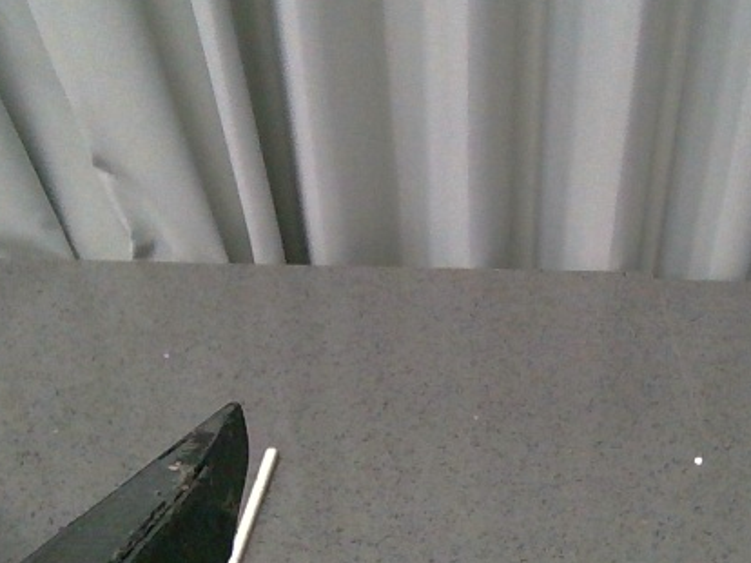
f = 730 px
if the hand moves 0.68 metres straight ahead, does it still fall short of the stick
Return a boolean.
=> false
Shift needed to aim at the stick, excluding any forward motion? In m, please. Roughly is fine.
=> left by 0.14 and down by 0.28
